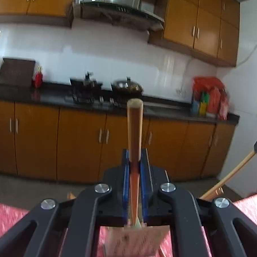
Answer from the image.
1. How far from the camera would you say the pale utensil holder @ (135, 241) is?
0.31 m.
2. Camera distance of the surface at (50, 132)?
1.31 m.
3. which one closer to camera, the surface at (186, 87) or the surface at (85, 126)?
The surface at (85, 126).
4. Say which is more distant from the camera: the dark counter @ (21, 94) or the surface at (177, 106).
The surface at (177, 106).
5. Which one is farther, camera-wise: the surface at (226, 104) or the surface at (68, 97)?
The surface at (226, 104).
6. What's the distance to the surface at (216, 158) from the camera position?
1.90 m.
7. Estimate the real-world distance between the dark counter @ (21, 94) and the pale utensil holder @ (135, 241).
1.45 m.
